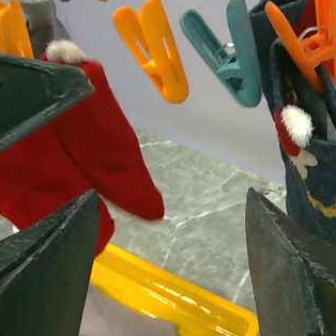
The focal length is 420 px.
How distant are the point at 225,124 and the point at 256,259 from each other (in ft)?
2.035

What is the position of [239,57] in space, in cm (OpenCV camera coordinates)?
(3.5, -5.4, 20.1)

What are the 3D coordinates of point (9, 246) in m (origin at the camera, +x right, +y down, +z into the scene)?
(-0.036, 0.018, 0.097)

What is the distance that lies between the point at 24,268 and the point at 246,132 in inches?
25.48

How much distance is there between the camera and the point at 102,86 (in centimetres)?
26.3

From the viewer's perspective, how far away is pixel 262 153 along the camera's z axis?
712 millimetres

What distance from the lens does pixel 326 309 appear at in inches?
2.49

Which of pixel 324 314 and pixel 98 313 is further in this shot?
pixel 98 313

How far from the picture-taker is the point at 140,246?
68.9 centimetres

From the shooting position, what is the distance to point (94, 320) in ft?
1.984

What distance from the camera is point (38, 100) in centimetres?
18.1

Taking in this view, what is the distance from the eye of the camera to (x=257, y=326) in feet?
1.647

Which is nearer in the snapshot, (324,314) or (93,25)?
(324,314)

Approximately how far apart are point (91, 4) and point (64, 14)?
0.317 feet

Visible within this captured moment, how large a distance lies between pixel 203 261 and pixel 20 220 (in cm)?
40.8

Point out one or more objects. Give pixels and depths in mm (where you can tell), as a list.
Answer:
- red sock (66, 161): 285 mm
- navy sock (331, 151)

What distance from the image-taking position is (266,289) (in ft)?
0.358

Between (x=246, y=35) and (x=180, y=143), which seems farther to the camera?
(x=180, y=143)
